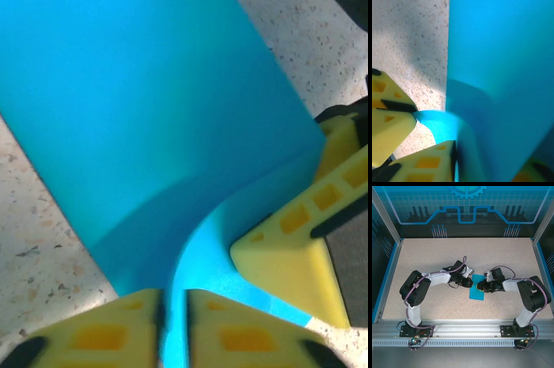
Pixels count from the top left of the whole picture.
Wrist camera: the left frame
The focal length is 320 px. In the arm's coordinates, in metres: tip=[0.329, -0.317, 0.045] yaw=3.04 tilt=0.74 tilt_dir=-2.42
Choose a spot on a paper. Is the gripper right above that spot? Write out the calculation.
Paper: pixel (128, 116)
Going straight down, the gripper lands at: (132, 282)
Offset right in the picture ≈ -0.002 m
Offset up in the picture ≈ 0.062 m
Picture right, in the arm's axes = (cos(yaw), sin(yaw)) = (cos(3.04), sin(3.04)) = (-0.995, 0.101)
Picture up, in the arm's axes = (-sin(yaw), cos(yaw)) = (-0.101, -0.995)
Move = offset right × picture right + offset up × picture up = -0.002 × (-0.995, 0.101) + 0.062 × (-0.101, -0.995) = (-0.004, -0.062) m
Target = tip + move = (0.329, -0.317) + (-0.004, -0.062) = (0.325, -0.379) m
Distance to move = √((-0.004)² + (-0.062)²) = 0.062 m
Lined up (within 0.02 m)? 0.062 ≥ 0.02, so no
